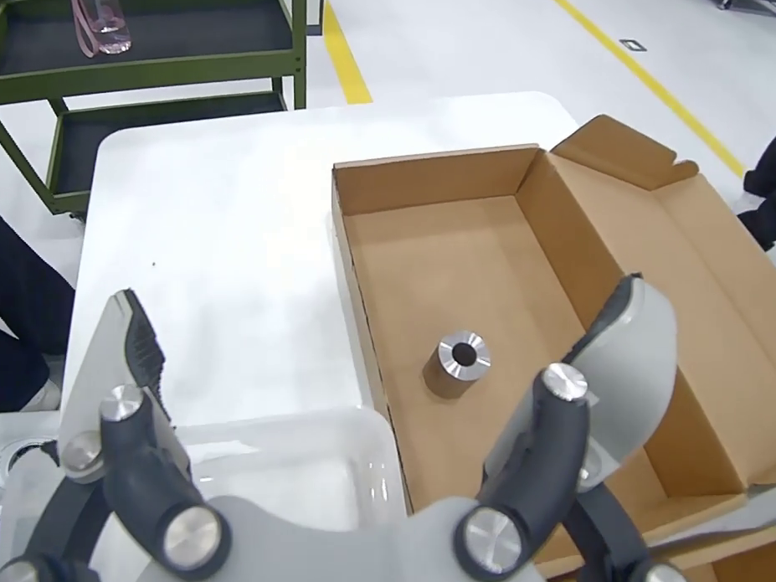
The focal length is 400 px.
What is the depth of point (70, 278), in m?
1.034
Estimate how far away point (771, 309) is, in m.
0.375
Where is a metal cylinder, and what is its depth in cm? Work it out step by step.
Position in the image: (458, 362)
Endpoints: (438, 343), (472, 384)
Span in the image = √((472 - 438)² + (384 - 343)²) = 53 px
Real span ≈ 3.5 cm
Depth = focal length × real span / span in the image = 400 × 3.5 / 53 = 26.4 cm
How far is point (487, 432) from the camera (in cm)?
30.2
